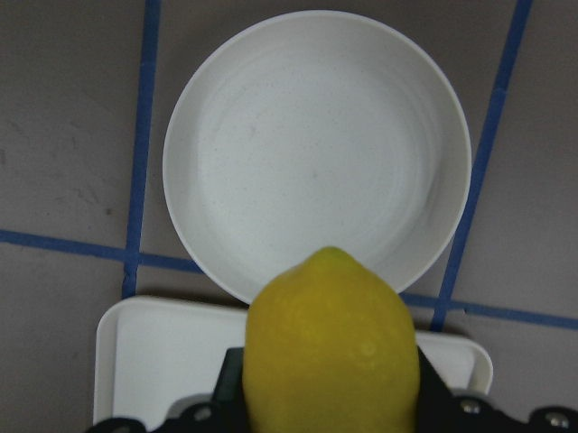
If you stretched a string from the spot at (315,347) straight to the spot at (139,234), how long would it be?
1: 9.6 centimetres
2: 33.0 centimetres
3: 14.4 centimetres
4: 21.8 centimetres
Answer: 4
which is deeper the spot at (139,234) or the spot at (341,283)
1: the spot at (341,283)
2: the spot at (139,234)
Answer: 2
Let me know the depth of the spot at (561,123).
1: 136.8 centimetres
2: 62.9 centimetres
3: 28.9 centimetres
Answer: 3
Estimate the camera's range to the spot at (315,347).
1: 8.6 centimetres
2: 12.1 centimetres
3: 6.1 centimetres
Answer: 2
